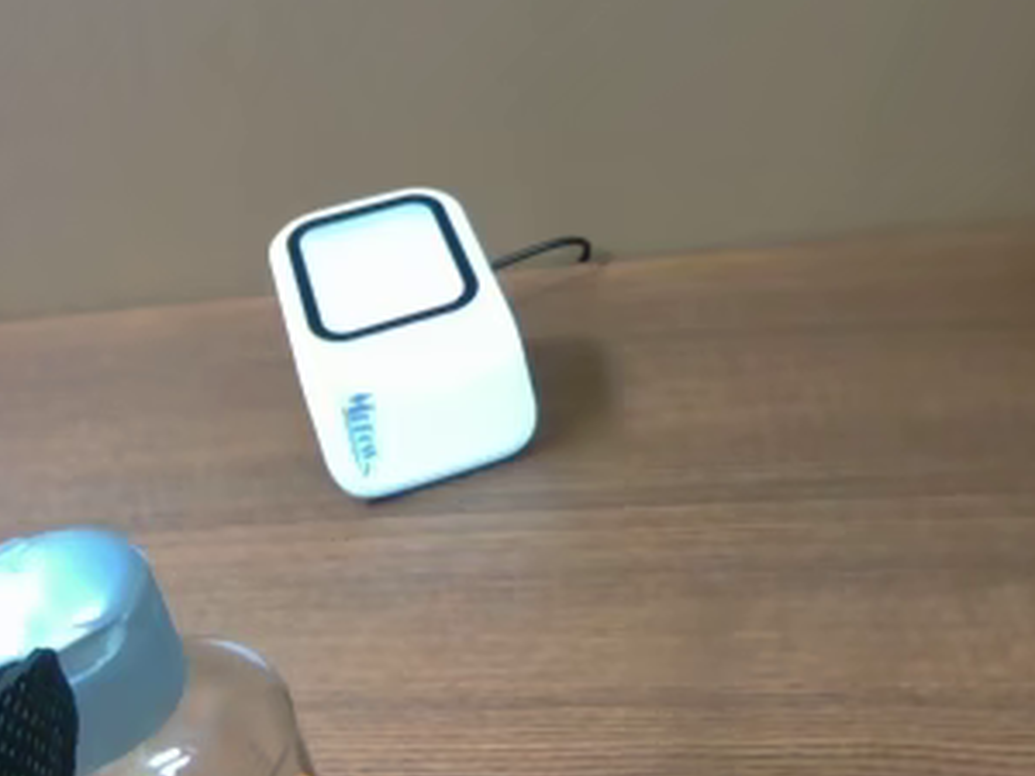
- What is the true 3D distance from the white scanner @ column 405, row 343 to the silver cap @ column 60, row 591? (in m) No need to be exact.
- 0.29 meters
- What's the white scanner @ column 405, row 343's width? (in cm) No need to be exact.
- 9 centimeters
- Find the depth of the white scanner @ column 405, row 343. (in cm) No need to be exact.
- 45 centimeters
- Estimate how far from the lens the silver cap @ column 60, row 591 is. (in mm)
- 160 millimeters
